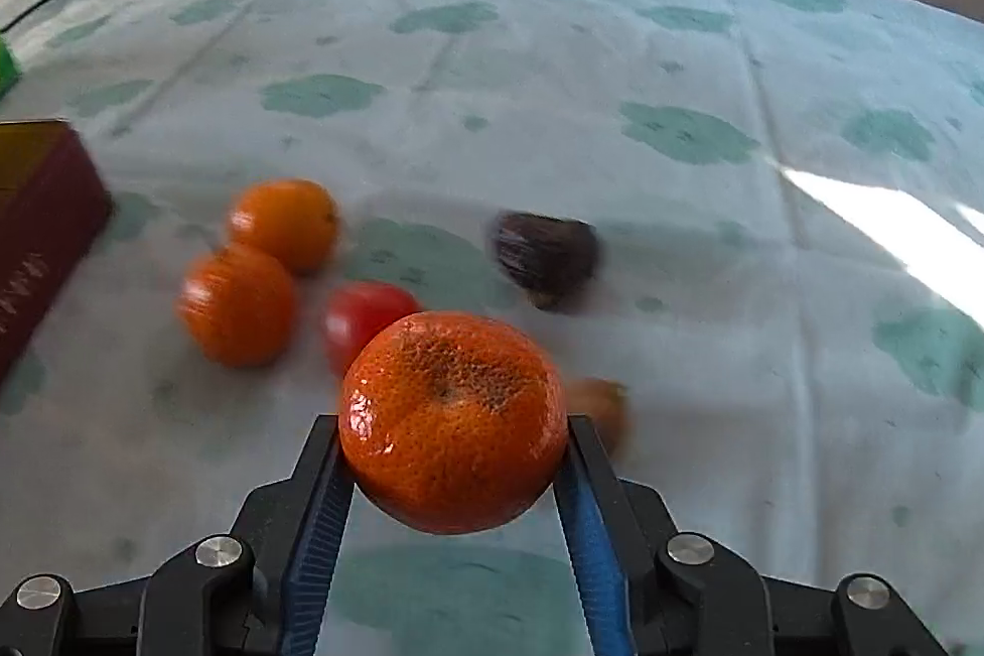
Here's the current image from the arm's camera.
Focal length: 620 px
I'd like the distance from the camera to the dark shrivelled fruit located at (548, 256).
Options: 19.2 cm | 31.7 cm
19.2 cm

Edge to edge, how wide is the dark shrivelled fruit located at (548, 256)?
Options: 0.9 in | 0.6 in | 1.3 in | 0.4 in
1.3 in

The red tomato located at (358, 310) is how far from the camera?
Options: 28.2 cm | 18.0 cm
18.0 cm

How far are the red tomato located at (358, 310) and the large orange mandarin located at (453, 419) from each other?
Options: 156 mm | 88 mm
88 mm

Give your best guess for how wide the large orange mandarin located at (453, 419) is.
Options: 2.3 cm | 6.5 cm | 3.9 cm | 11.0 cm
3.9 cm

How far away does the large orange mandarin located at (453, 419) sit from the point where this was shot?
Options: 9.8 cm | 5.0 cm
9.8 cm

